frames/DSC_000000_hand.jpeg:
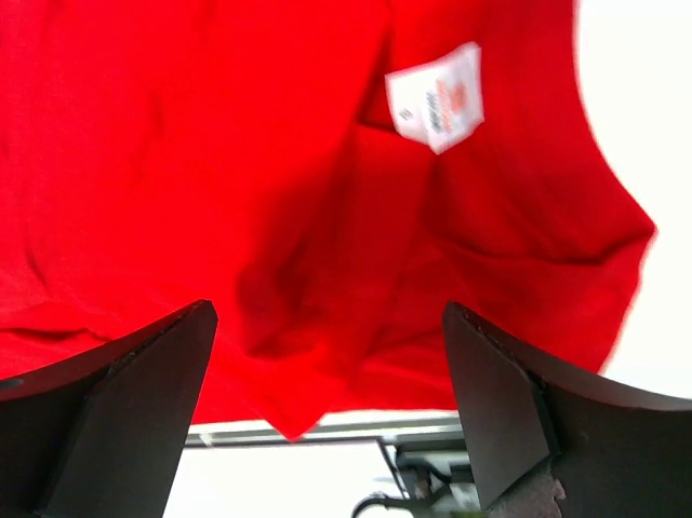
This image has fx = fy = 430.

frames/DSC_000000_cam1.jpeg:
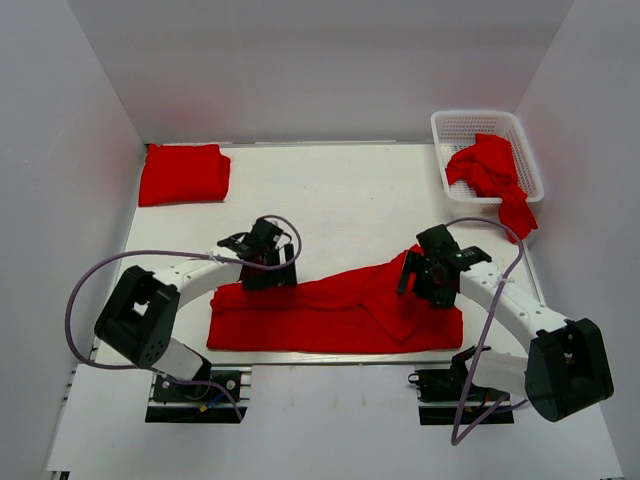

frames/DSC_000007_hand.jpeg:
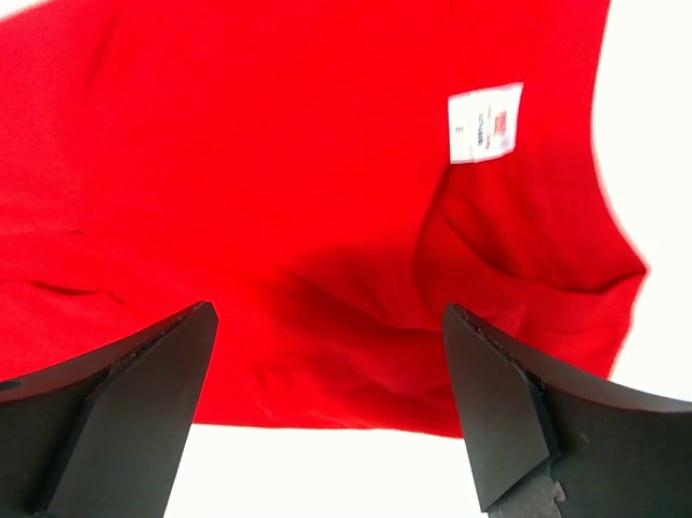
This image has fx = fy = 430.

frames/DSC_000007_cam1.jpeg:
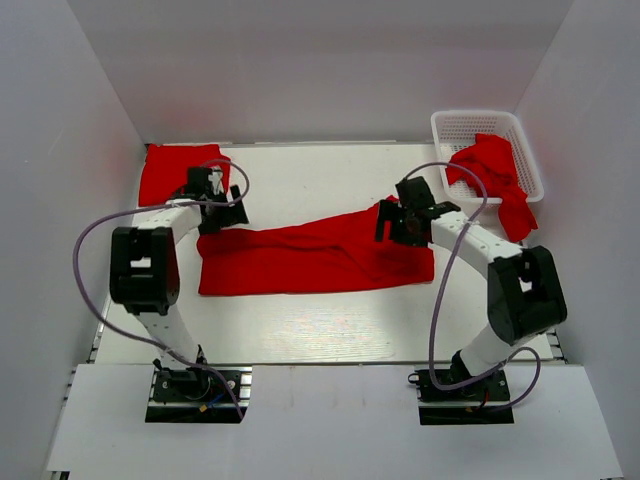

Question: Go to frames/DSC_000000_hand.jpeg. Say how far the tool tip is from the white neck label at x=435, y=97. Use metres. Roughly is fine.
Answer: Estimated at 0.08 metres.

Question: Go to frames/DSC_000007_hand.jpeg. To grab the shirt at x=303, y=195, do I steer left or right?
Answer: Left!

